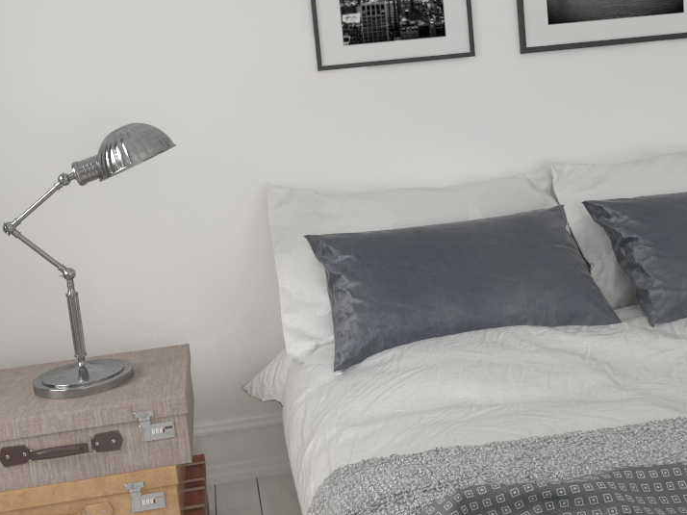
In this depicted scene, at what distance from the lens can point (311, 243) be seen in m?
2.58

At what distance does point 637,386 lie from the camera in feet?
6.71

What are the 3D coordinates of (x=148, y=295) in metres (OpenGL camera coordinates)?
(-0.65, -0.12, -2.86)

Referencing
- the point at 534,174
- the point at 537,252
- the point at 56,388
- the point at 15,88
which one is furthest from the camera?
the point at 534,174

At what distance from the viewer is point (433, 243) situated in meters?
2.46

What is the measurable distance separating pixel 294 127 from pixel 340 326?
0.81 m

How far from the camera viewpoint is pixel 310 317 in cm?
248

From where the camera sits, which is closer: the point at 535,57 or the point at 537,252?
the point at 537,252

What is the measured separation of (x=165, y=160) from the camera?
2.80m

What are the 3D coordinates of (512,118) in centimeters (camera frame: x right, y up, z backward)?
(59, 48, -297)

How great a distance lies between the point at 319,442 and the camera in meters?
2.02

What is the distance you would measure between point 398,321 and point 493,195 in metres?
0.67

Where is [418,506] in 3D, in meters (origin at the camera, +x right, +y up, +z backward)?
(0.12, -0.41, -1.42)

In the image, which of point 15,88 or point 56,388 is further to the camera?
point 15,88

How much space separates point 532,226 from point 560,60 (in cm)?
77

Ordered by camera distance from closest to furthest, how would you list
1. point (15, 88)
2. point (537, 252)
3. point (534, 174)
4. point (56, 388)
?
point (56, 388) → point (537, 252) → point (15, 88) → point (534, 174)

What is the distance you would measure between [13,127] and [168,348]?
0.87m

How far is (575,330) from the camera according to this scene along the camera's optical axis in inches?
91.3

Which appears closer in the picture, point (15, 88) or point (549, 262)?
point (549, 262)

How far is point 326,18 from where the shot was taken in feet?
9.19

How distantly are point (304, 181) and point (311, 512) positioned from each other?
1.41 meters

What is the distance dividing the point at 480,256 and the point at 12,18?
163 cm

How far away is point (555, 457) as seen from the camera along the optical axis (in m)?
1.60
